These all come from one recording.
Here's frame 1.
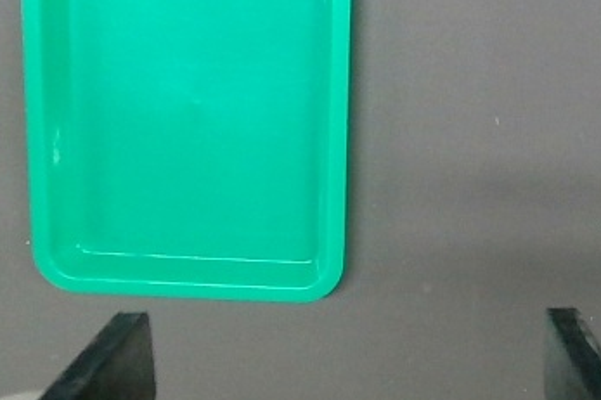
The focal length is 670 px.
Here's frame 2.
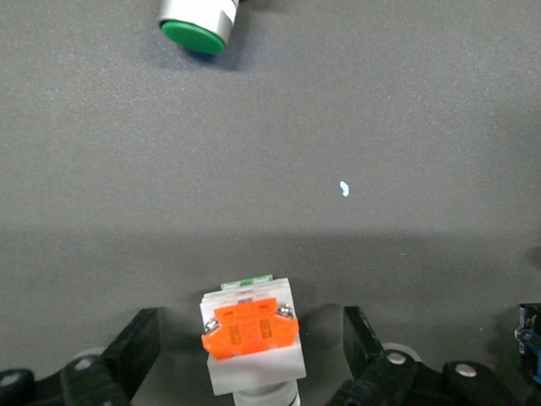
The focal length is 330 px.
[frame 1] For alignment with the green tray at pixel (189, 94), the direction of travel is left.
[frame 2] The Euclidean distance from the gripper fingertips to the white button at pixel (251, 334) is 0.041 metres.
